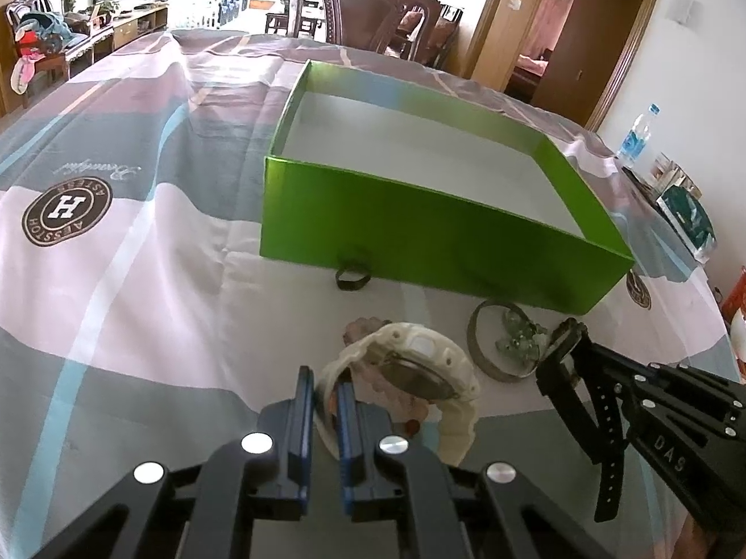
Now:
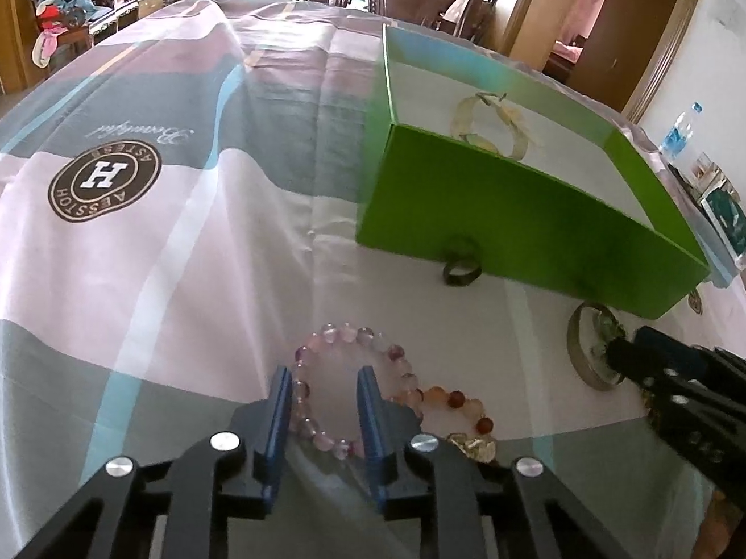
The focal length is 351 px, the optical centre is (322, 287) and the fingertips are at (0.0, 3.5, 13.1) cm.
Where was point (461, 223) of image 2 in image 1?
[353, 237]
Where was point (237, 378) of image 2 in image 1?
[156, 363]
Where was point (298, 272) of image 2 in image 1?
[211, 282]
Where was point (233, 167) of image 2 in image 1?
[164, 199]
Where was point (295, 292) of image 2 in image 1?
[207, 297]
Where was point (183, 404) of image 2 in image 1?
[116, 383]
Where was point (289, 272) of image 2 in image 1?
[203, 282]
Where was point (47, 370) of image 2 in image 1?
[18, 359]
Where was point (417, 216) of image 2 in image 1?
[305, 232]
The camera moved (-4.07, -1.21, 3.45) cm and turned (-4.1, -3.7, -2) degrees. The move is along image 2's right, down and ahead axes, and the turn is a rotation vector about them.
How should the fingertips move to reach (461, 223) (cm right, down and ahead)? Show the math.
Match in image 1: (353, 237)
Lens distortion: too large to triangulate
Estimated depth ≈ 15.9 cm
Right of the camera ≈ 6.7 cm
Down from the camera ≈ -3.1 cm
Offset = (right, down, depth) − fingertips = (6.7, -3.1, 15.9) − (0.0, 3.5, 13.1) = (6.7, -6.6, 2.8) cm
Between the fingers? no
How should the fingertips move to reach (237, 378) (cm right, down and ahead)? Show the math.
Match in image 1: (156, 363)
Lens distortion: too large to triangulate
Estimated depth ≈ 13.5 cm
Right of the camera ≈ -3.4 cm
Down from the camera ≈ 3.7 cm
Offset = (right, down, depth) − fingertips = (-3.4, 3.7, 13.5) − (0.0, 3.5, 13.1) = (-3.4, 0.2, 0.4) cm
Between the fingers? maybe
